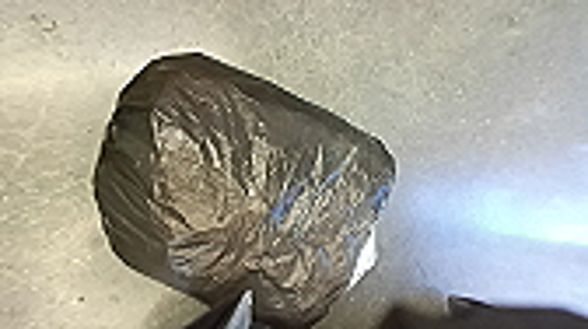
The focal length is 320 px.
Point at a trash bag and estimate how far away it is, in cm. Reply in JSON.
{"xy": [218, 176], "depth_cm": 32.3}
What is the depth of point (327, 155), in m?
0.38
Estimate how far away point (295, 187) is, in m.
0.35
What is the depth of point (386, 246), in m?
0.65
